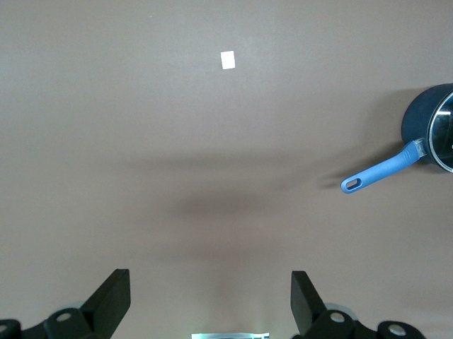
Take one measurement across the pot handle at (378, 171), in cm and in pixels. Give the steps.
True span ≈ 17.1 cm
Endpoints: (343, 191), (423, 146)
Span in the image = √((423 - 343)² + (191 - 146)²) = 92 px
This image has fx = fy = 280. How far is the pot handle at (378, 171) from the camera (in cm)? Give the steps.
Depth = focal length · true span / span in the image = 280 · 17.1 / 92 = 52.0 cm
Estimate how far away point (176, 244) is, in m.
0.61
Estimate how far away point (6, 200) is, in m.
0.58
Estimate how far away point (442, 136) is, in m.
0.52
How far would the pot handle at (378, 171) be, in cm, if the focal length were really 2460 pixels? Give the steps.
Depth = focal length · true span / span in the image = 2460 · 17.1 / 92 = 457.2 cm
